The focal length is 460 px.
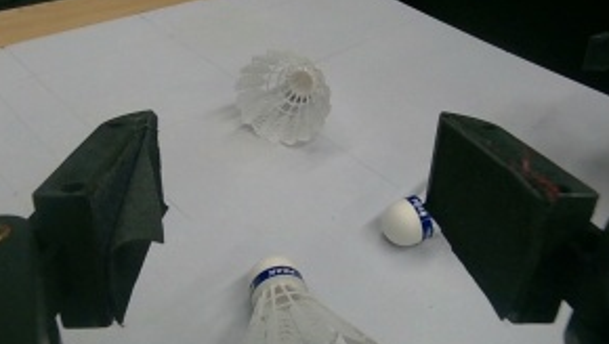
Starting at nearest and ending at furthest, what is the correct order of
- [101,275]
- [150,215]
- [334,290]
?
[101,275] < [150,215] < [334,290]

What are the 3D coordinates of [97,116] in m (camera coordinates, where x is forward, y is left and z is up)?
(0.294, 0.138, 0.037)

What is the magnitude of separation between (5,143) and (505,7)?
0.658 metres

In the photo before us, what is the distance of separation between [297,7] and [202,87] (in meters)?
0.200

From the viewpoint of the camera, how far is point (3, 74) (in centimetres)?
30.7

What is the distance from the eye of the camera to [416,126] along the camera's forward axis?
1.182 feet

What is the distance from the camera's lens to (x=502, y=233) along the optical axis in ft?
0.288

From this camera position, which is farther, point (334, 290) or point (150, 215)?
point (334, 290)

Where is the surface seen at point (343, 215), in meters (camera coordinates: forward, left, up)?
(0.273, -0.022, -0.026)

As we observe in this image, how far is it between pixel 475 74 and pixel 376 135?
167mm

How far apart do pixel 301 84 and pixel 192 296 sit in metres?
0.156

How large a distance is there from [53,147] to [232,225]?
120 mm

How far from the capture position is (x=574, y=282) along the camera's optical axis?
79mm

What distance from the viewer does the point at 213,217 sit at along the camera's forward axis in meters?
0.251

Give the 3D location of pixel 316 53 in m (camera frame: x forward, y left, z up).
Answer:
(0.421, -0.010, 0.109)

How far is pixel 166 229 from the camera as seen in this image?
23.7 cm

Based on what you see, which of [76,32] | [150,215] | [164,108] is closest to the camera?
[150,215]

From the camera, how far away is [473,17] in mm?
711

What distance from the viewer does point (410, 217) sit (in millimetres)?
249

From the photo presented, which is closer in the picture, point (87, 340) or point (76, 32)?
point (87, 340)

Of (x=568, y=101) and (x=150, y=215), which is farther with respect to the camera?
(x=568, y=101)

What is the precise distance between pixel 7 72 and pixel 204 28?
17.0 cm

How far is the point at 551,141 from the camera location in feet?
1.246
